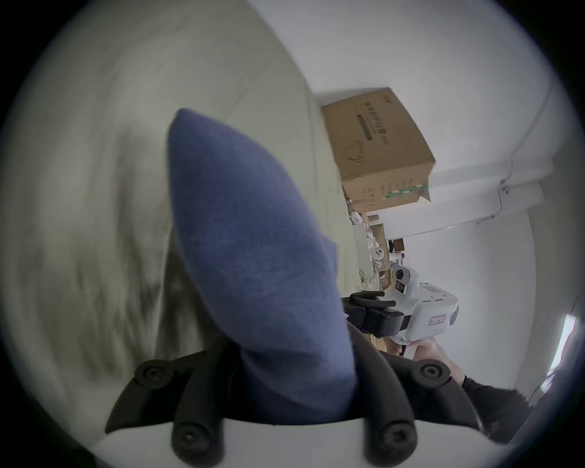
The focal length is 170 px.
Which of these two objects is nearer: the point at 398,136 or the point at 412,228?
the point at 398,136

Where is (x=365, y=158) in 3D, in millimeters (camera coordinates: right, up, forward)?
(353, 368, 742)

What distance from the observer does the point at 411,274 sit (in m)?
0.204

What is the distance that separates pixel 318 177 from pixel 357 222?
894mm

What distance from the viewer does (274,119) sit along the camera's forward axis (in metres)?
0.205

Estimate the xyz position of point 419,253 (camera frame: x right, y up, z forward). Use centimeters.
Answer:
(227.8, -34.0, 258.8)

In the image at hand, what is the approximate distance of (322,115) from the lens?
0.888 meters

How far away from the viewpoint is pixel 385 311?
0.632ft

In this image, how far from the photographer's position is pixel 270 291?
1.87 inches

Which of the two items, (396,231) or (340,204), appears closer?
(340,204)

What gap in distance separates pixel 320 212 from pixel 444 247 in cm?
345.2

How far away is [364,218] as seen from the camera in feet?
4.434

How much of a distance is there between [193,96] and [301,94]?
489 millimetres

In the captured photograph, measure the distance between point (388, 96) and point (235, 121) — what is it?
114.5 centimetres

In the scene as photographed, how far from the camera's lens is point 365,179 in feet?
2.493

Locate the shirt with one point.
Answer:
(253,253)

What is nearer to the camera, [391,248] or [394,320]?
[394,320]

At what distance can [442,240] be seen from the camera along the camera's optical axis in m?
2.426
